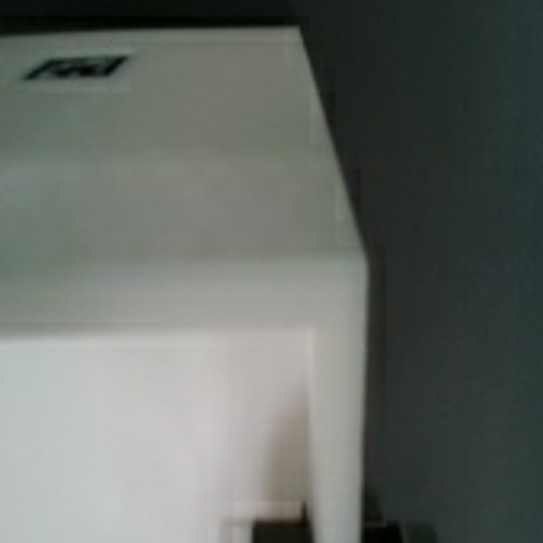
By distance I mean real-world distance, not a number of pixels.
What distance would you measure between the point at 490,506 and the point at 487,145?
3.35 inches

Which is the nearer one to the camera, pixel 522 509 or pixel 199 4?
pixel 199 4

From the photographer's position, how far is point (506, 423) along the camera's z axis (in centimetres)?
19.5

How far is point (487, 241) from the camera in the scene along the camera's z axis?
180mm

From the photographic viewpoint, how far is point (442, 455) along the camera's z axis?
0.198m

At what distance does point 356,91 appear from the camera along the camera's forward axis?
169 mm

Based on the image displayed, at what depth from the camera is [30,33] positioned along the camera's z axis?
0.164m

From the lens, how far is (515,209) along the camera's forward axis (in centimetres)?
17.8

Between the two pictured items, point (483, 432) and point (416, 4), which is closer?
point (416, 4)

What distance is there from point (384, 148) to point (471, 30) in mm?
35

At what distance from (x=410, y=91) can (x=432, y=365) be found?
2.35 inches

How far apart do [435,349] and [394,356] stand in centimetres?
1.6

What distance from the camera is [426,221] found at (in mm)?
178

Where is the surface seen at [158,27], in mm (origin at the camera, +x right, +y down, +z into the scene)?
(-36, -44, 164)

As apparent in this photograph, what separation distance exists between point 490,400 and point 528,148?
0.184 feet

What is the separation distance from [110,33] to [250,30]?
0.045m

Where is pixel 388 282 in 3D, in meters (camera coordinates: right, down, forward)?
(0.043, 0.002, 0.183)

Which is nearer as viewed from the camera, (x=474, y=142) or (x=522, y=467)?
(x=474, y=142)

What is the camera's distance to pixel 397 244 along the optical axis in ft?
0.590

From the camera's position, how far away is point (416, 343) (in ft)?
0.615

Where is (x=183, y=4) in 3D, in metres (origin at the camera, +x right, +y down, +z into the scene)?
(-0.028, -0.048, 0.163)
